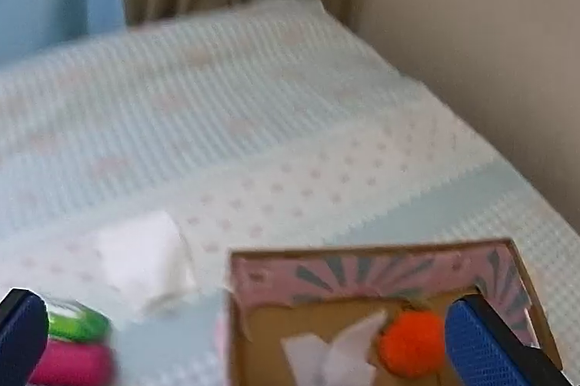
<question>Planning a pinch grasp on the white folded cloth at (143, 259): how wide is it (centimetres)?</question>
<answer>Side to side, the width of the white folded cloth at (143, 259) is about 11.3 centimetres.</answer>
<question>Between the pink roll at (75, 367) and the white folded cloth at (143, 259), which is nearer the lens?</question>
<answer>Measured from the camera, the closer of the white folded cloth at (143, 259) and the pink roll at (75, 367) is the pink roll.</answer>
